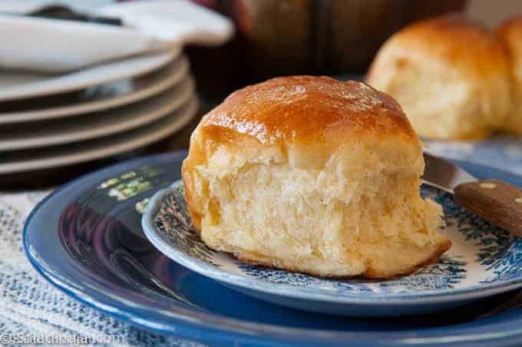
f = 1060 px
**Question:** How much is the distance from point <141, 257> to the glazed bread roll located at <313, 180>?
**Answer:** That's roughly 6.3 centimeters.

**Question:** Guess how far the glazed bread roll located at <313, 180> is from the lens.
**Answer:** Close to 31.2 centimeters.

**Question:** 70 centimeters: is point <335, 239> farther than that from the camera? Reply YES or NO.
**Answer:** NO.

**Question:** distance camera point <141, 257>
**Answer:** 33.5 centimeters from the camera.

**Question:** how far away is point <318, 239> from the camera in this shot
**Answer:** 31.7 centimeters, roughly.

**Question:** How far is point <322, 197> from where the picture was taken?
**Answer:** Depth: 31.3 centimeters.

